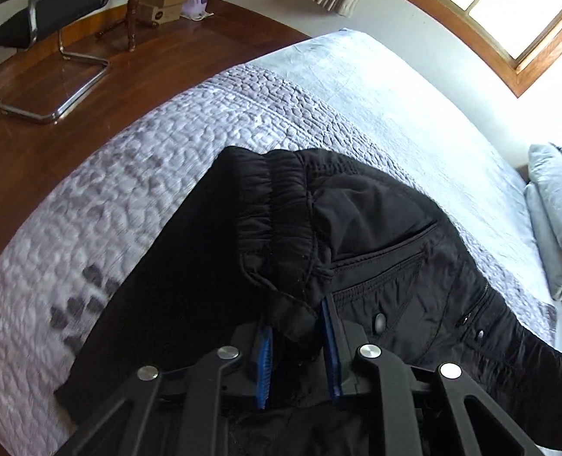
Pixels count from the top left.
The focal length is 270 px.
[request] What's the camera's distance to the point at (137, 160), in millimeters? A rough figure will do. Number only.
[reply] 303
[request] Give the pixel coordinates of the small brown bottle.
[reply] Not in the image
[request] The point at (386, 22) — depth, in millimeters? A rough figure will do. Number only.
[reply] 1268
